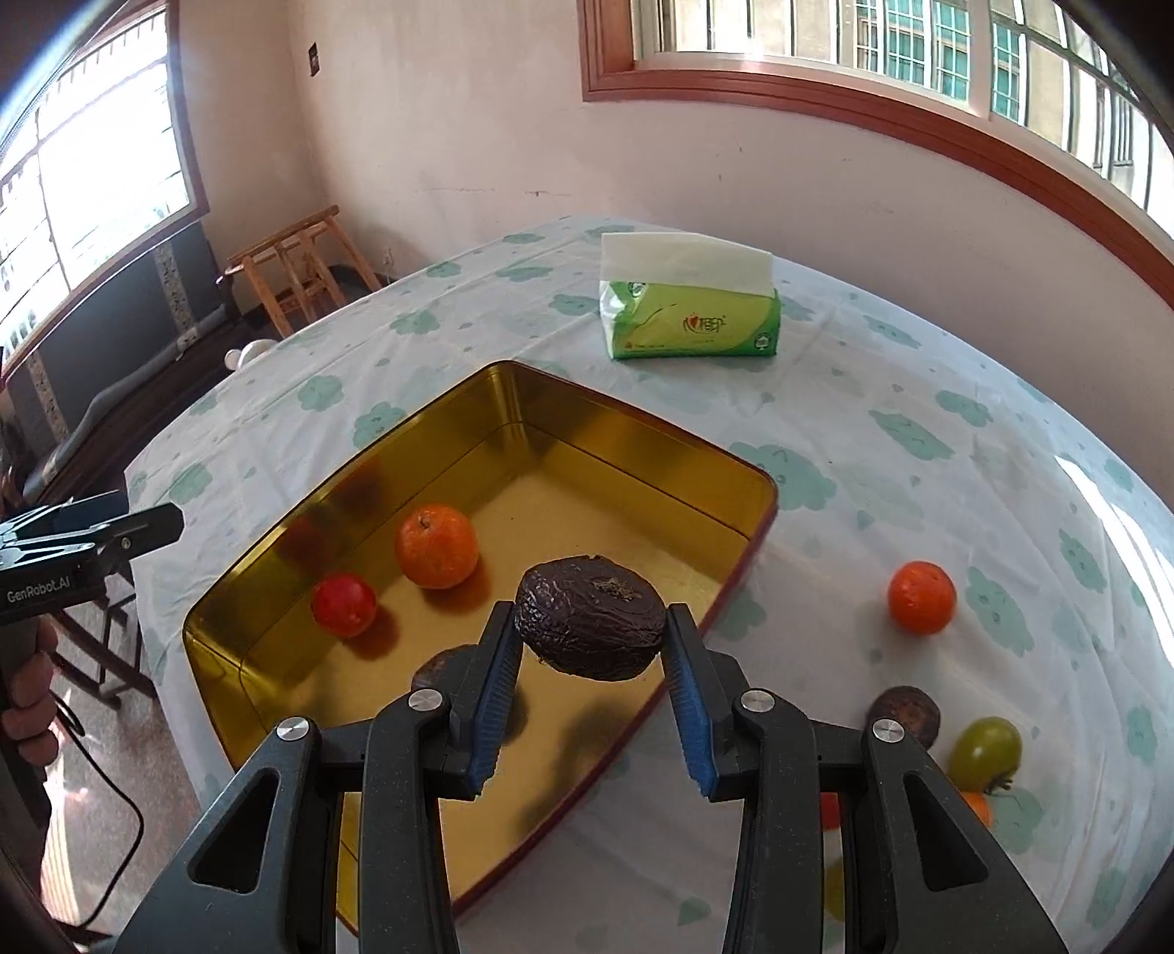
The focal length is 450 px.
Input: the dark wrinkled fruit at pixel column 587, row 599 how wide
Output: 3.8 cm.
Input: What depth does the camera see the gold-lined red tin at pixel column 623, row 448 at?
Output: 24.0 cm.
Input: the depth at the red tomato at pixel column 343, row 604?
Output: 17.9 cm.
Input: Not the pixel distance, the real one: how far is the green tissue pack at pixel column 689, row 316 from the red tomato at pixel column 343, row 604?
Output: 28.3 cm.
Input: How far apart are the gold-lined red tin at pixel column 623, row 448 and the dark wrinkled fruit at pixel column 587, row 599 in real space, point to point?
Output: 14.4 cm.
